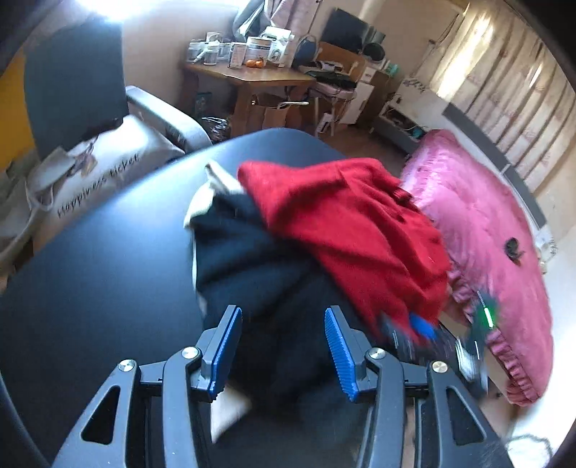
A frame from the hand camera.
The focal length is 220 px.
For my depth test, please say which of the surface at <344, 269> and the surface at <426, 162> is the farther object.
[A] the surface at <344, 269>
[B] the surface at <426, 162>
B
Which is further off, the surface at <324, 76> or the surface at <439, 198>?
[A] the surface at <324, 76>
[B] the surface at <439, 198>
A
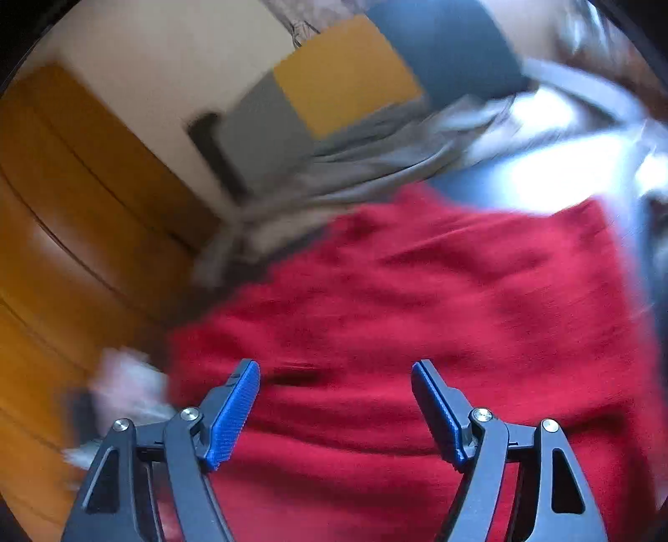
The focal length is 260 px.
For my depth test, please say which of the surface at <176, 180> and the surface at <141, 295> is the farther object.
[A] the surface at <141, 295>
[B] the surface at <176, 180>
B
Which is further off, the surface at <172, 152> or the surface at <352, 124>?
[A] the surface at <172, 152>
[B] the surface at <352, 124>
A
